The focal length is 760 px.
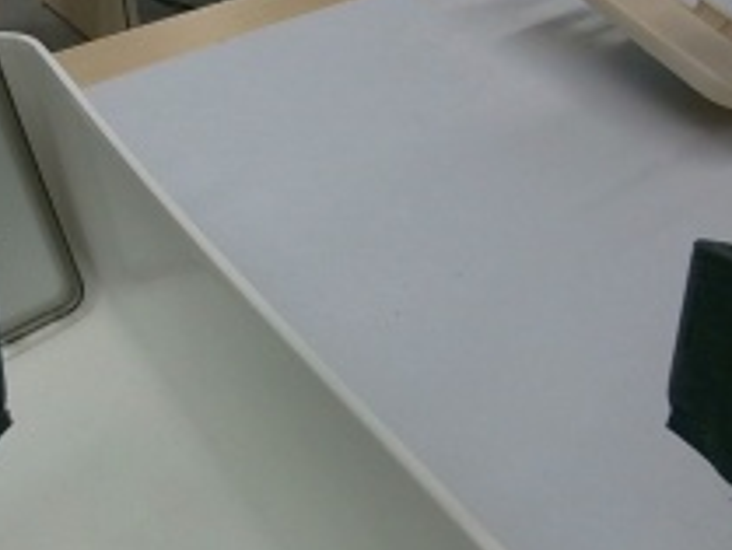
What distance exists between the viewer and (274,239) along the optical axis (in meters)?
0.32

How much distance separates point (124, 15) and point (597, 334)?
1.68m

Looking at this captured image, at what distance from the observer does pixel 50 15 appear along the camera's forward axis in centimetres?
199.4

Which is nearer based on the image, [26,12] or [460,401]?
[460,401]

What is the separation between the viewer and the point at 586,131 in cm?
39.5

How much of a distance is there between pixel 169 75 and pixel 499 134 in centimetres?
18.8

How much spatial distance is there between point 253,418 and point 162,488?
0.195 feet

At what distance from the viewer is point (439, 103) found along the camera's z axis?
16.23 inches

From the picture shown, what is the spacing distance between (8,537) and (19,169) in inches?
4.84

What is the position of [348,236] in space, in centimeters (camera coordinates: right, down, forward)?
(-0.8, -1.7, 32.5)

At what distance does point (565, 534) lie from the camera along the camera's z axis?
0.23m

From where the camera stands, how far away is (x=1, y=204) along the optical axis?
255 millimetres

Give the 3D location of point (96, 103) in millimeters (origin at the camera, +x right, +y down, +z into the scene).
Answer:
(-148, -94, 399)

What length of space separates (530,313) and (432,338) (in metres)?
0.04

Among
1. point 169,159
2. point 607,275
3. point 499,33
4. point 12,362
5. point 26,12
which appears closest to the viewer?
point 12,362

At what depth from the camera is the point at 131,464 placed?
23.5 cm

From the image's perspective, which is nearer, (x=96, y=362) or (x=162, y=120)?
(x=96, y=362)

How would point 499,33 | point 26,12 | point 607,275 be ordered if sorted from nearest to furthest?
point 607,275
point 499,33
point 26,12

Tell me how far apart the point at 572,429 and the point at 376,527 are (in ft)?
0.40

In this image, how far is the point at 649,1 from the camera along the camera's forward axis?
0.45 m

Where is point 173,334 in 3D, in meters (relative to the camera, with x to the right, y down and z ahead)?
(-0.057, 0.018, 0.222)

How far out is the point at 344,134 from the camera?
1.262 feet
